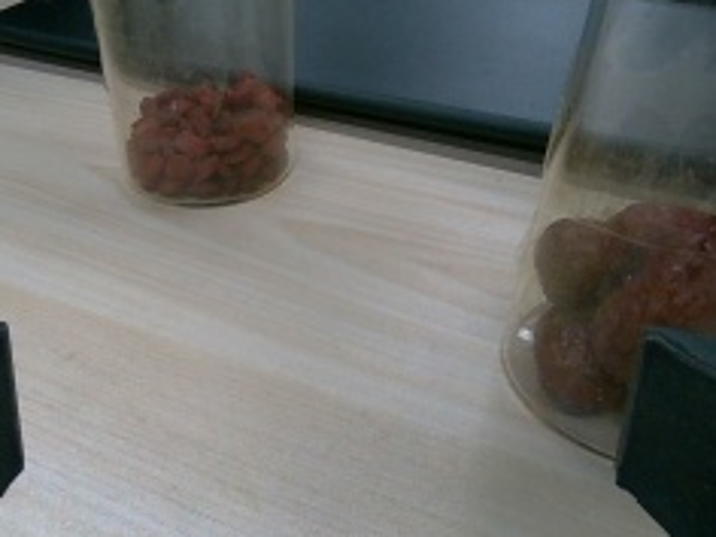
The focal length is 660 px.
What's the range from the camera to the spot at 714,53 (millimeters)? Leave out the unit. 111
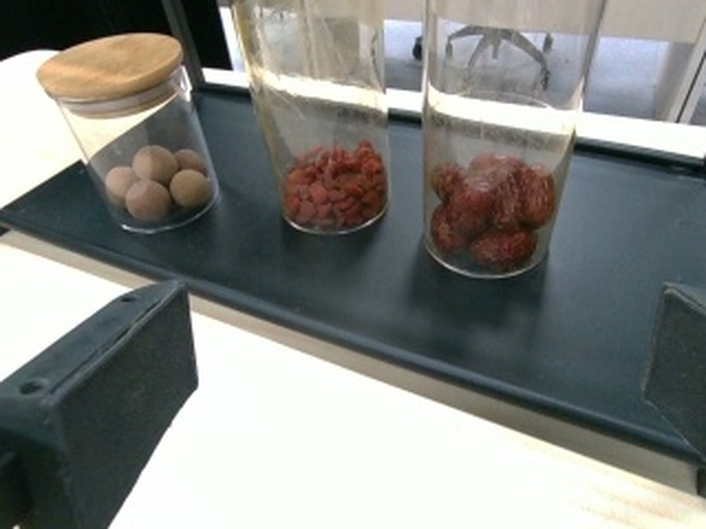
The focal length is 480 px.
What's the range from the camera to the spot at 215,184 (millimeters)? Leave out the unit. 294
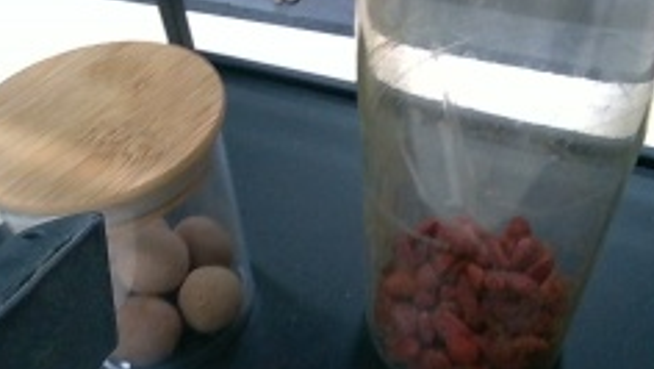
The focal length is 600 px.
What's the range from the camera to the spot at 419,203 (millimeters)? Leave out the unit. 135
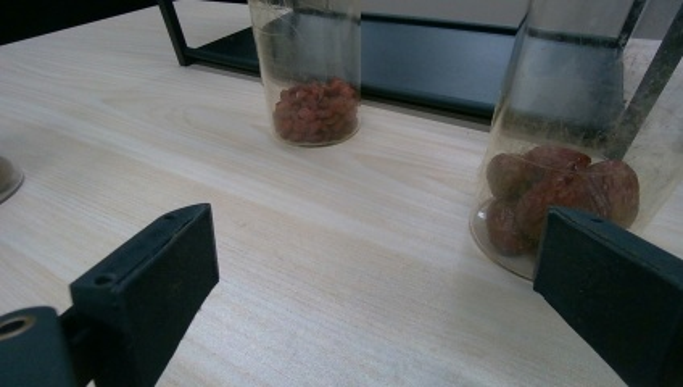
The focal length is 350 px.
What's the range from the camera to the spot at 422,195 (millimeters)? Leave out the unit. 194
